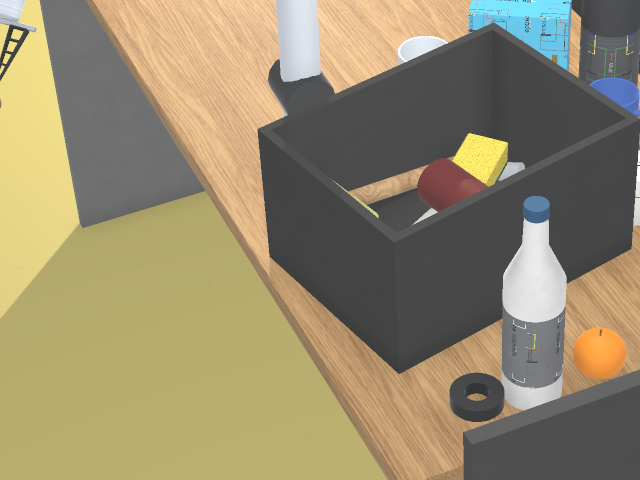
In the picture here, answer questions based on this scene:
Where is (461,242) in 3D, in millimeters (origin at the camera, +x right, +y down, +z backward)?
(177, 3, -2255)

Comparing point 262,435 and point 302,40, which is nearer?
point 302,40

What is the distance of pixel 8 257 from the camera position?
376.7cm

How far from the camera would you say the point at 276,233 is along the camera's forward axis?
2461mm

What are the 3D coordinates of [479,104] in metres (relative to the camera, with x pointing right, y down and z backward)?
(0.229, -0.194, -2.590)

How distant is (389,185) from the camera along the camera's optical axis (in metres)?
2.44

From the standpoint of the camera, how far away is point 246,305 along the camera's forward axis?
3609mm

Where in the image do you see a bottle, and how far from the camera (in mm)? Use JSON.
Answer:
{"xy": [533, 315], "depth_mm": 2152}

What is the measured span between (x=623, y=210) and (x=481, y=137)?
0.754 feet

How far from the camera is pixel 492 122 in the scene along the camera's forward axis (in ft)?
8.62

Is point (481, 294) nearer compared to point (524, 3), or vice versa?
point (481, 294)

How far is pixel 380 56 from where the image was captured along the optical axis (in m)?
2.88

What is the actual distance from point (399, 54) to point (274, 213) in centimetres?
38.9

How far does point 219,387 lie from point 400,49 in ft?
3.21

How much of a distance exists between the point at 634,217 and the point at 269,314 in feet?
3.98

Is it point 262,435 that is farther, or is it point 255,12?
point 262,435

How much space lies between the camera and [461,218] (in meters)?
2.23

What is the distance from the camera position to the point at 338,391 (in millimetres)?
2310
